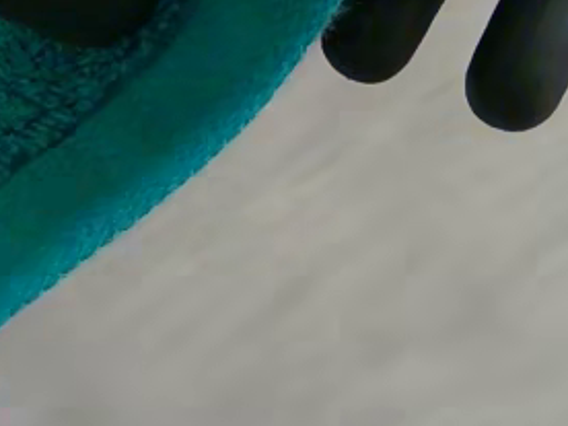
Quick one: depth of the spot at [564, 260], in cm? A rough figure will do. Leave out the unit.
53
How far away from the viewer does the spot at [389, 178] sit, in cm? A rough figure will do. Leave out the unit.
52
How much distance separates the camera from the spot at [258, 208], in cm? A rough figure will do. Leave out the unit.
51
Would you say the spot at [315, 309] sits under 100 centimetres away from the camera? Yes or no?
Yes.
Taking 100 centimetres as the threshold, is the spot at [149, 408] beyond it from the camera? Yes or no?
No.
